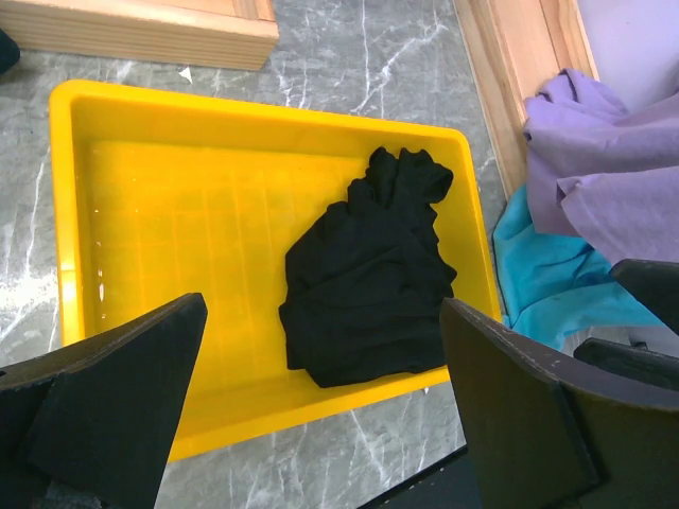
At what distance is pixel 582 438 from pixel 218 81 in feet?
1.303

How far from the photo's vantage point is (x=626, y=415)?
0.178 ft

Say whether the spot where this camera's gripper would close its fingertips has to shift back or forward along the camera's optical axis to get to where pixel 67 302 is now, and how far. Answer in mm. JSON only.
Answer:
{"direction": "forward", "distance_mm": 91}

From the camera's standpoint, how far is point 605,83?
25.91 inches

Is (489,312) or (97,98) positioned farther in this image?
(489,312)

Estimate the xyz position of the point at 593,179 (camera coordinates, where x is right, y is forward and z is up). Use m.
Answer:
(0.219, 0.352, 0.066)

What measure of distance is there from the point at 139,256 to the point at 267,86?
0.206 meters

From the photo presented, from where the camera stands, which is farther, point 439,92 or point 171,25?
point 439,92

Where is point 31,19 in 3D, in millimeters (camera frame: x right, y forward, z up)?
(-209, 280, 162)

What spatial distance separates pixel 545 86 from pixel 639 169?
0.895 ft

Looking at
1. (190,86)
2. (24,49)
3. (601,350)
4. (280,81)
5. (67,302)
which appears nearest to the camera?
(601,350)

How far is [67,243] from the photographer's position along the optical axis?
0.805 feet

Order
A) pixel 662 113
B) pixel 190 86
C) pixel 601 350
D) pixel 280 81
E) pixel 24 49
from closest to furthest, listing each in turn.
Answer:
pixel 601 350 < pixel 24 49 < pixel 190 86 < pixel 280 81 < pixel 662 113

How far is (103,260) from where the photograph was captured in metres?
0.305

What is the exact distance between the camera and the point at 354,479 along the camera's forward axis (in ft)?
1.237

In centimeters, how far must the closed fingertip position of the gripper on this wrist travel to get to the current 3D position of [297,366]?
22.3

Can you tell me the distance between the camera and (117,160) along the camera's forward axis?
1.055 ft

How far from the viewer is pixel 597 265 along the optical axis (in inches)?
18.53

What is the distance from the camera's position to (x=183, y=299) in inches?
5.34

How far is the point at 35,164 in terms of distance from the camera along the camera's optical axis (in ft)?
0.974

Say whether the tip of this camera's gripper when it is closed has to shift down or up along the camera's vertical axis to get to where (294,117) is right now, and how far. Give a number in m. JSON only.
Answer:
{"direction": "up", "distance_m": 0.133}

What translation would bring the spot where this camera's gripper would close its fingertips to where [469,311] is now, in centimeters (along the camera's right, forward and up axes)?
(4.6, -2.4, 0.1)

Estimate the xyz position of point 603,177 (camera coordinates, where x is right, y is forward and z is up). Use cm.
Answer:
(22.3, 34.6, 6.7)

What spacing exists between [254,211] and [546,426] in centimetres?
32.5

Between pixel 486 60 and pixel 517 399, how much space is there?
22.40 inches

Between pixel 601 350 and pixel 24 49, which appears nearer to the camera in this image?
pixel 601 350

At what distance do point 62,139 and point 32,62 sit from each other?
0.354 feet
